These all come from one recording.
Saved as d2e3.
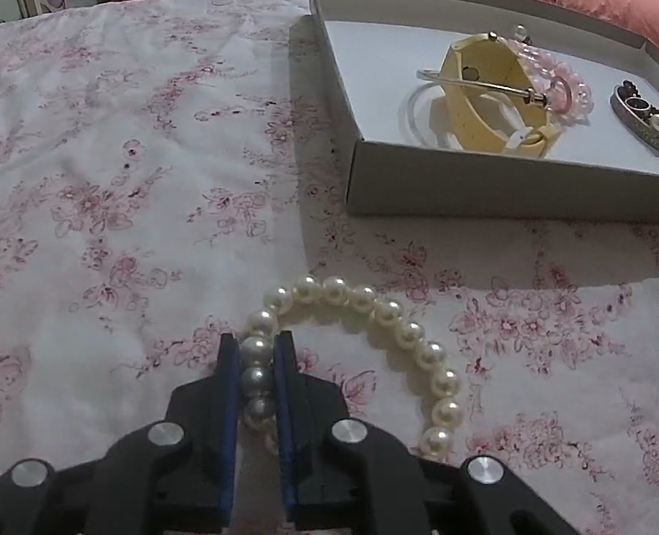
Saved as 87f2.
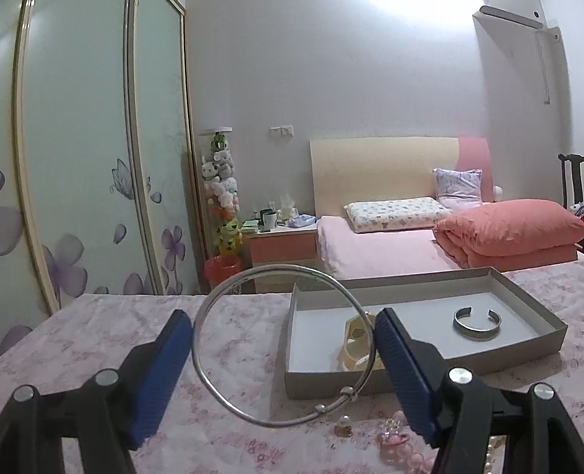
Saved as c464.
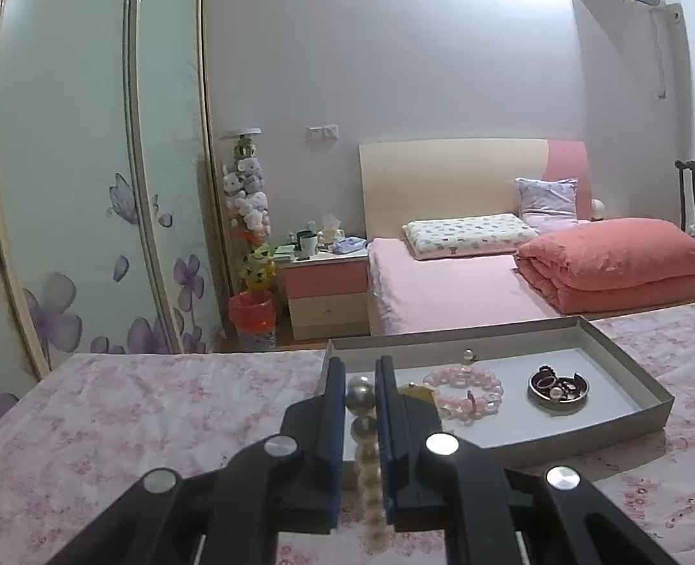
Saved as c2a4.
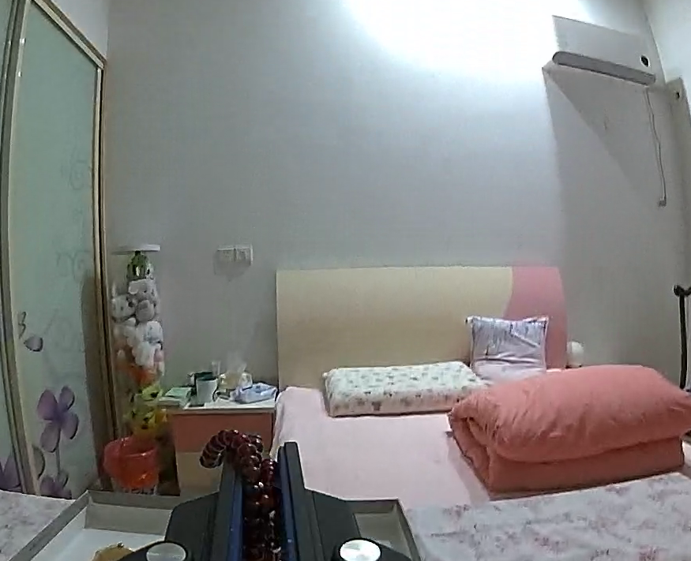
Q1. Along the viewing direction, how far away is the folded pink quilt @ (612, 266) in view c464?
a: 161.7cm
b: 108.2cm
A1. b

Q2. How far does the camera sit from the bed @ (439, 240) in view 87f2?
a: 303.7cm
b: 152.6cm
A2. b

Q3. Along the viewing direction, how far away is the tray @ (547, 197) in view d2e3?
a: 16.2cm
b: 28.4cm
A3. a

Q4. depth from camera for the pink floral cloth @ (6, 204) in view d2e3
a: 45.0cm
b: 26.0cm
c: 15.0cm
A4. c

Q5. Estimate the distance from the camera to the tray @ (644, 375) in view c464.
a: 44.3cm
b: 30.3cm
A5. b

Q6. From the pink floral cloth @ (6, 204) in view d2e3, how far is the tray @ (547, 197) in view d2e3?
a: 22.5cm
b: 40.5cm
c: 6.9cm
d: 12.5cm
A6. a

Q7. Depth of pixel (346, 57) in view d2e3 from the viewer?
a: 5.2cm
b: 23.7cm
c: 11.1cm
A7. b

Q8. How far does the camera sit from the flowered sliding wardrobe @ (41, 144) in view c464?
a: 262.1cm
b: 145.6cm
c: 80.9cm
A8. c

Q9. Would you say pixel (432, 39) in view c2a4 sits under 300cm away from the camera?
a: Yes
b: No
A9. a

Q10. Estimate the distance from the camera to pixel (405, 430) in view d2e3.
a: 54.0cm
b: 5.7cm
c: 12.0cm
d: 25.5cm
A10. c

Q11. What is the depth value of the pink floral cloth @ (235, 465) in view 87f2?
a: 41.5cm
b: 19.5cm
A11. b

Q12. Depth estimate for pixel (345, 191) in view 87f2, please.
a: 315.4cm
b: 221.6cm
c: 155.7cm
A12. b

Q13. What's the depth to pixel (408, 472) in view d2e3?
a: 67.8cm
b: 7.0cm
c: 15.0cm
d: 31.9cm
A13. b

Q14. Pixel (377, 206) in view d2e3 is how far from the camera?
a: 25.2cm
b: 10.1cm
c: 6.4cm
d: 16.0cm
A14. d

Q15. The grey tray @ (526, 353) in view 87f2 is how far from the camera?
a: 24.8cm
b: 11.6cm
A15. a

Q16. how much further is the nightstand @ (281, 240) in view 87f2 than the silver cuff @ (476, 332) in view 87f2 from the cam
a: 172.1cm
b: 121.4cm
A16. a

